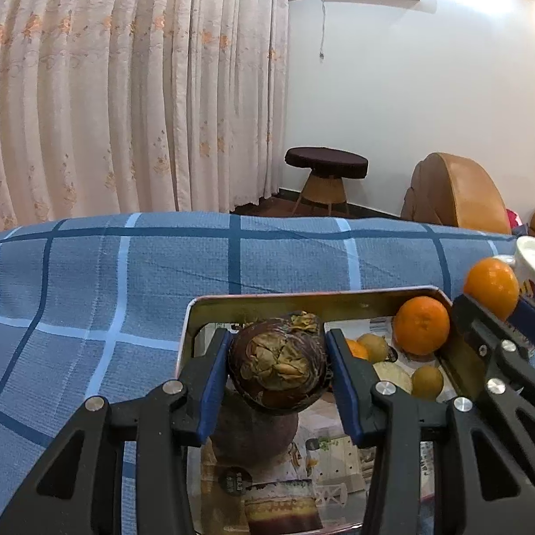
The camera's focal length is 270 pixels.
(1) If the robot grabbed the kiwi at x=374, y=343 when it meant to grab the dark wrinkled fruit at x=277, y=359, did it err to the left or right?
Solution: right
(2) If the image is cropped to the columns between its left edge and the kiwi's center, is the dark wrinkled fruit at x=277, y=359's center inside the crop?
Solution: yes
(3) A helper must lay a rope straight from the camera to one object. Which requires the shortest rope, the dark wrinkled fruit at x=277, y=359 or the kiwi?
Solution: the dark wrinkled fruit
